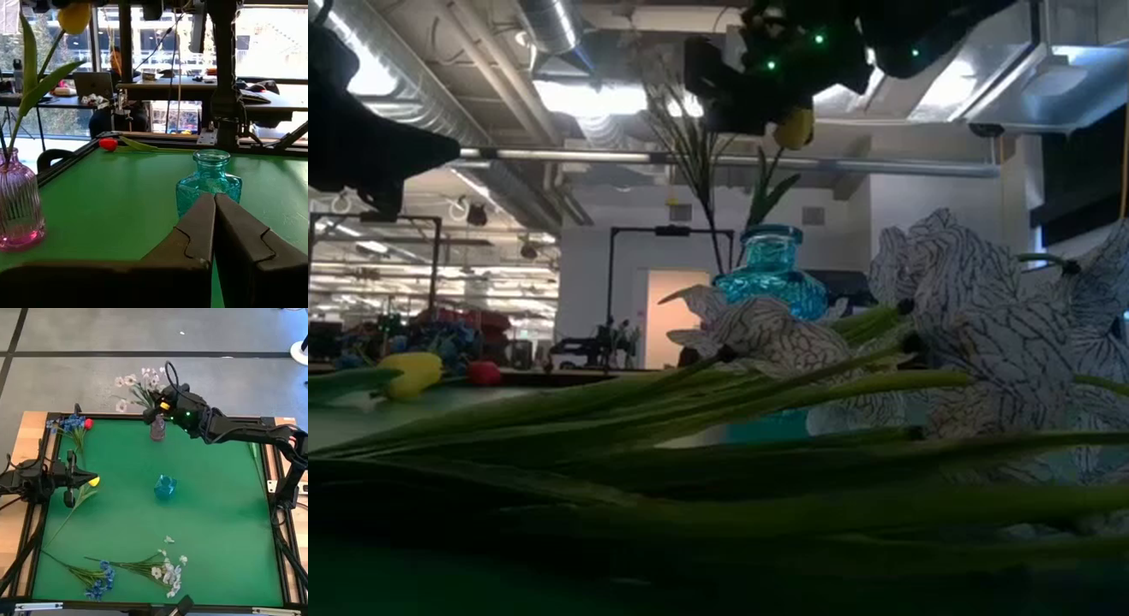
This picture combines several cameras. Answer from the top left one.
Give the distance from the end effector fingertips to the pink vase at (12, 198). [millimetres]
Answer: 331 mm
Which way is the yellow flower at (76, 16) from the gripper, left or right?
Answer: left
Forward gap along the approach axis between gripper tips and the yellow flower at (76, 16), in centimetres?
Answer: 30.1 cm
